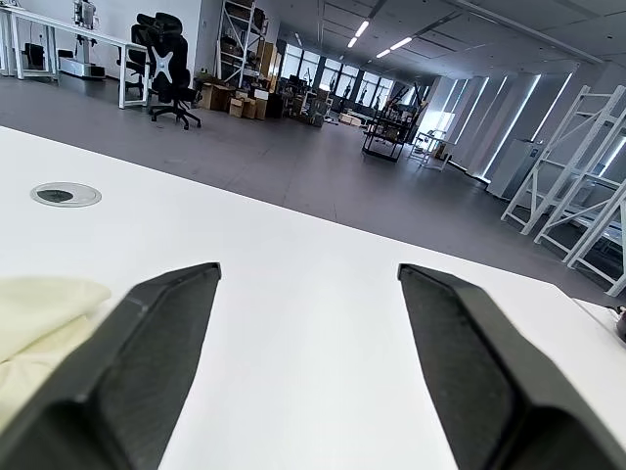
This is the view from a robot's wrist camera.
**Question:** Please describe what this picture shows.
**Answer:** Two dark gripper fingers extend over a white tabletop with pale fabric at its left edge, in a spacious room with a grey floor, shelving racks, desks and cardboard boxes in the background.

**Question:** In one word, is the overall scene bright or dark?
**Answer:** Bright

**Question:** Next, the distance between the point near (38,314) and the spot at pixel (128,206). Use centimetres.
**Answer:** 17.9cm.

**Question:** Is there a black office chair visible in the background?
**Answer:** Yes, there is.

